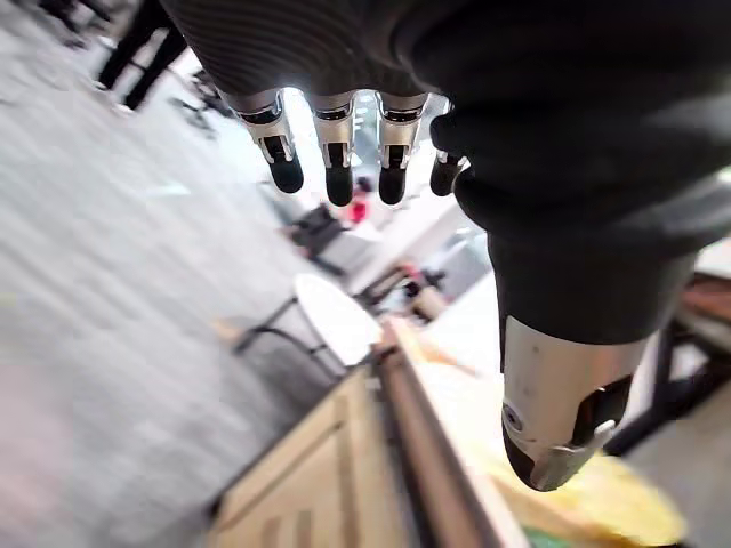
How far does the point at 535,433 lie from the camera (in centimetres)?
9.4

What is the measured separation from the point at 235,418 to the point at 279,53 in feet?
3.478

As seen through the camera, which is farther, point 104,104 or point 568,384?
point 104,104

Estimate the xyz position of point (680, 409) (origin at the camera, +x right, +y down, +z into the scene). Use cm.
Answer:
(68.3, 27.8, 77.2)

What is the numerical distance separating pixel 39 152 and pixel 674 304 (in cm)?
163.8

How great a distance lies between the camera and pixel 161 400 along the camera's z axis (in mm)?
857

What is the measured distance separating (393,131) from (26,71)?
2055 mm

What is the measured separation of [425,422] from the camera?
0.401 m

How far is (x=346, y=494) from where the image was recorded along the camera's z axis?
1.460 ft

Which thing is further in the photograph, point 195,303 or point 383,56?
point 195,303

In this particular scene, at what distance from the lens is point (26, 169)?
1.045 metres

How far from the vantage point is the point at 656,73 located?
0.141ft

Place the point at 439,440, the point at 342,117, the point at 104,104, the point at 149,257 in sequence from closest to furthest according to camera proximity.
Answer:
the point at 342,117 < the point at 439,440 < the point at 149,257 < the point at 104,104

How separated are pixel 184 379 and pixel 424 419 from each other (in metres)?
0.794

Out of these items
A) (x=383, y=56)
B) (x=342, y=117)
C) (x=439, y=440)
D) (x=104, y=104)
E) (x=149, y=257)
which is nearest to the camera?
(x=383, y=56)

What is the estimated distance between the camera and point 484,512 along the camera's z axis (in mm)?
273

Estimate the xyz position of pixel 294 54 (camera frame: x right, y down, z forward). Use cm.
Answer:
(-1.8, -5.2, 7.9)

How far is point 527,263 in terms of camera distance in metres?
0.069

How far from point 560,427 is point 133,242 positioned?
1.386 meters

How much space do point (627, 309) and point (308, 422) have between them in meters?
0.721

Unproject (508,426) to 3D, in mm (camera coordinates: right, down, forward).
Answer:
(42, 44, 107)

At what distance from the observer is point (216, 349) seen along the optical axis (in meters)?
1.100
